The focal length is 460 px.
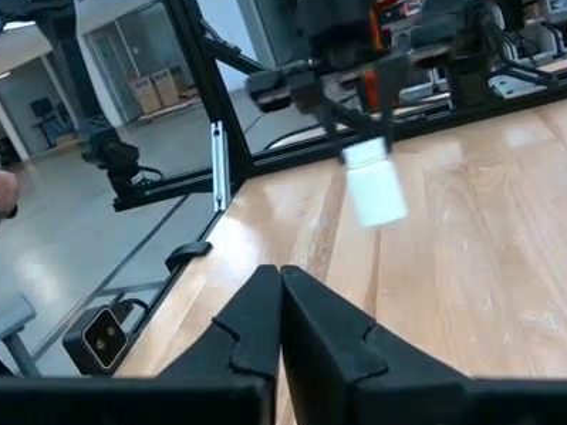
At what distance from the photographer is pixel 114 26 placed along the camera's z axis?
4.358 metres

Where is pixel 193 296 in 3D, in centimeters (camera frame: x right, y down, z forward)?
(-9.6, 8.9, 48.3)

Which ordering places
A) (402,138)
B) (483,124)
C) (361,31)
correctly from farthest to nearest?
(402,138)
(483,124)
(361,31)

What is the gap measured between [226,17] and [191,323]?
432.2cm

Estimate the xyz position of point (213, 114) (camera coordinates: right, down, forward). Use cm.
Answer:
(-11.5, -16.0, 73.9)

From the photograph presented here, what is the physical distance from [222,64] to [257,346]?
27.55 inches

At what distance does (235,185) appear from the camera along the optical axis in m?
0.764

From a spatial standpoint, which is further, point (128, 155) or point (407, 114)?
point (128, 155)

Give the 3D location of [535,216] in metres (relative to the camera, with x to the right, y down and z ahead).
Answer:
(0.214, 0.003, 0.420)

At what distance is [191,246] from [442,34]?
1.210ft

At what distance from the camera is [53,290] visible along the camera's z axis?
2.530 metres

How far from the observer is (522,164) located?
51.1cm

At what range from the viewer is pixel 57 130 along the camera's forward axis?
4.323 meters

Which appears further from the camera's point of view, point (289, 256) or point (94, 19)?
point (94, 19)

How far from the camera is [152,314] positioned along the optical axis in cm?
47.6

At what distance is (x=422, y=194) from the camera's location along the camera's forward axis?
526 mm

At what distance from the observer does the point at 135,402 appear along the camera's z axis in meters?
0.034

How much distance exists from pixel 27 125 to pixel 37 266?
6.693 ft

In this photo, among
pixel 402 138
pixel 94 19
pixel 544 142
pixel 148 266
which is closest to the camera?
pixel 544 142

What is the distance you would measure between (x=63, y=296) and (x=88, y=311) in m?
2.324

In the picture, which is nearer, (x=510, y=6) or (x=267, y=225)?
(x=267, y=225)

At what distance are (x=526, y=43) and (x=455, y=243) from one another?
6.916 feet

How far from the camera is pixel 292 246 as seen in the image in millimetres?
511
